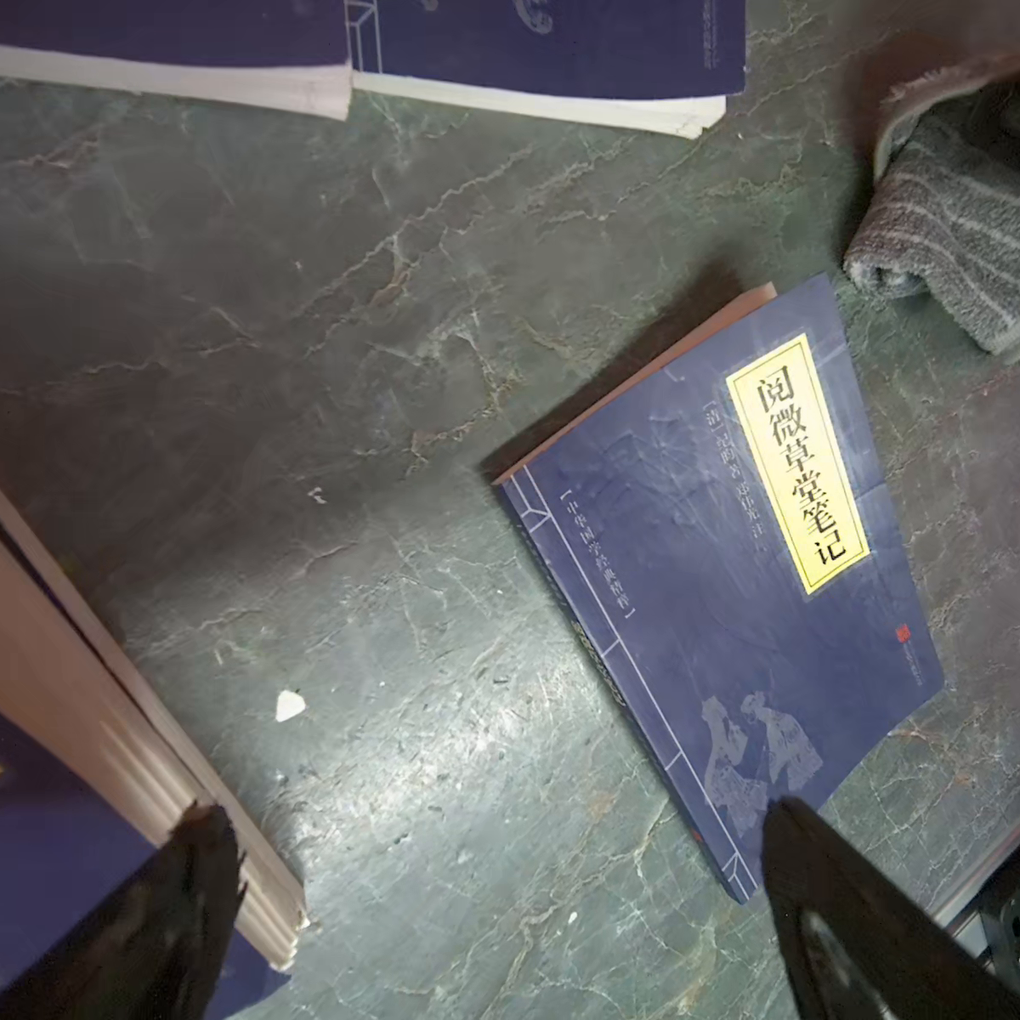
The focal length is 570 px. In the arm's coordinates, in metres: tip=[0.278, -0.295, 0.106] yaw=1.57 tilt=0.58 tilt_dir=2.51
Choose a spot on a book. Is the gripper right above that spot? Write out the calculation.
Book: at (703, 507)
Going straight down, the gripper lands at: (395, 672)
Offset right in the image ≈ 0.112 m
Offset up in the image ≈ 0.049 m
Image right, in the arm's axes = (cos(yaw), sin(yaw)) = (cos(1.57), sin(1.57)) = (0.001, 1.000)
Image up, in the arm's axes = (-sin(yaw), cos(yaw)) = (-1.000, 0.001)
Move = offset right × image right + offset up × image up = 0.112 × (0.001, 1.000) + 0.049 × (-1.000, 0.001) = (-0.049, 0.112) m
Target = tip + move = (0.278, -0.295) + (-0.049, 0.112) = (0.229, -0.183) m
Length of the move = √((-0.049)² + 0.112²) = 0.122 m
Lined up (within 0.02 m)? 0.122 ≥ 0.02, so no
